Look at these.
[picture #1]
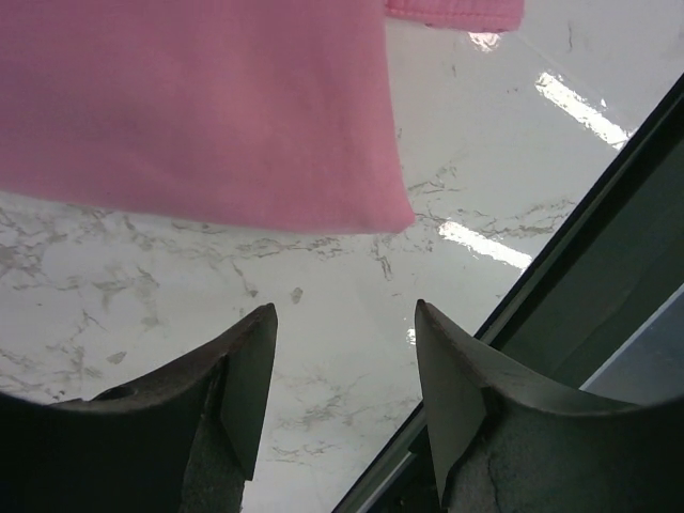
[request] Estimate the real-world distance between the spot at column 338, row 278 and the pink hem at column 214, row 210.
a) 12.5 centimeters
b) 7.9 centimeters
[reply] b) 7.9 centimeters
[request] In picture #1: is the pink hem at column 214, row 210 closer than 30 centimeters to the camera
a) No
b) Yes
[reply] b) Yes
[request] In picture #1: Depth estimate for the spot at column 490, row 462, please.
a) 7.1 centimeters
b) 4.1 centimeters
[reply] a) 7.1 centimeters
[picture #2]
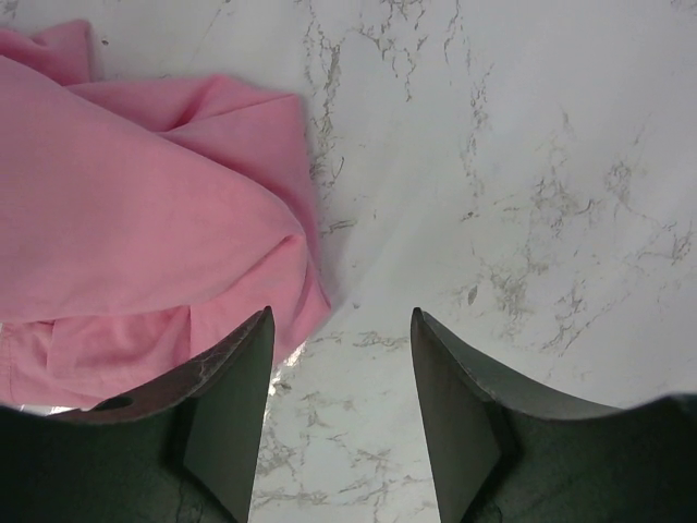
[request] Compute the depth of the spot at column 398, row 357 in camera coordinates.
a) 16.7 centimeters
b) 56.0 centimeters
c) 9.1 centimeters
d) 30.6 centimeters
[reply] d) 30.6 centimeters
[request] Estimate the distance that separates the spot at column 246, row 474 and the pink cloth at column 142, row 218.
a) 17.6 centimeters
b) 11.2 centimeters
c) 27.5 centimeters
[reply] a) 17.6 centimeters
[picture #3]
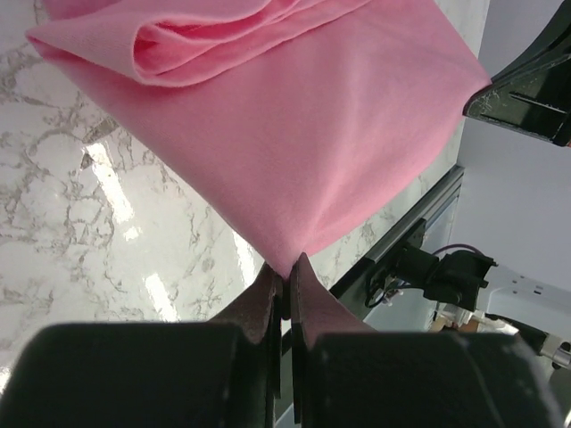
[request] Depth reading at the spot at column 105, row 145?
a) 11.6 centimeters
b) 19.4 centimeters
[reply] b) 19.4 centimeters
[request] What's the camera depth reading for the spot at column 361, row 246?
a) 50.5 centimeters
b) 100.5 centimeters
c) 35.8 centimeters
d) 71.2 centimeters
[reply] a) 50.5 centimeters
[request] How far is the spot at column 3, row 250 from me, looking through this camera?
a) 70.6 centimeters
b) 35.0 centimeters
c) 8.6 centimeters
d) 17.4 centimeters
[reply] d) 17.4 centimeters
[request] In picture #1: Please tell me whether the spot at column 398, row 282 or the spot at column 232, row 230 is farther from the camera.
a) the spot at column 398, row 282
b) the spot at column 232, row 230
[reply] a) the spot at column 398, row 282
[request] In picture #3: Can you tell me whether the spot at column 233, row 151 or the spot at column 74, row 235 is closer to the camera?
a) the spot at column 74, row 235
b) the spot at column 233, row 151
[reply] b) the spot at column 233, row 151
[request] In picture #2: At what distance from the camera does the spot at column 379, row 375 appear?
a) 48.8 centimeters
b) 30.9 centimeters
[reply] b) 30.9 centimeters
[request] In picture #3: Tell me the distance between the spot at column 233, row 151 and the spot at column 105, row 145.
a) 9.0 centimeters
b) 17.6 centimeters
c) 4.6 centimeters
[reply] a) 9.0 centimeters
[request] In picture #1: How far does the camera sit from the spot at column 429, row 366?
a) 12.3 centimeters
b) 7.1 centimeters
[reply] a) 12.3 centimeters
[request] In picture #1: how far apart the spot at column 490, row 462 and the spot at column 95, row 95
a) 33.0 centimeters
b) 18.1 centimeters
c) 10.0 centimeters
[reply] b) 18.1 centimeters
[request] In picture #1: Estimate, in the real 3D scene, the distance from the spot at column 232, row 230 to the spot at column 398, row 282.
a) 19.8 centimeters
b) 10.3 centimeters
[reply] b) 10.3 centimeters
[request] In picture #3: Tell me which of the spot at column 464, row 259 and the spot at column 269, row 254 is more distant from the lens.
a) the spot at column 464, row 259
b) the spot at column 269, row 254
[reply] a) the spot at column 464, row 259
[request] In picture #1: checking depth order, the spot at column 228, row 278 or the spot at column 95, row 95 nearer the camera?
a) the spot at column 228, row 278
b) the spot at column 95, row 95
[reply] b) the spot at column 95, row 95
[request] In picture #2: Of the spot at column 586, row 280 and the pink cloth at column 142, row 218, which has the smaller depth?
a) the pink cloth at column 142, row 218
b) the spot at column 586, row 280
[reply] a) the pink cloth at column 142, row 218
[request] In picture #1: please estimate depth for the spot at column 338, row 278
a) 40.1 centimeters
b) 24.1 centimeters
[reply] b) 24.1 centimeters
